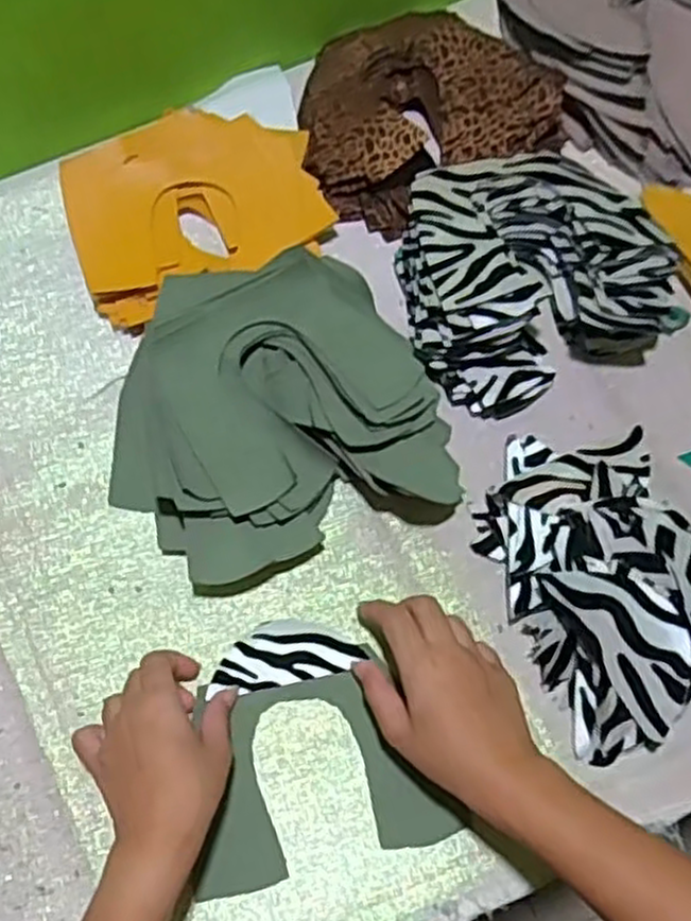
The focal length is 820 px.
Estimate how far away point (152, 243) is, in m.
0.61
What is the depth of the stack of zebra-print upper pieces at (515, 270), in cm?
57.3
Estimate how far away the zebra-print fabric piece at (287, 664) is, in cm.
51.7
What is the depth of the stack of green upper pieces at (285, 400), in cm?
54.6
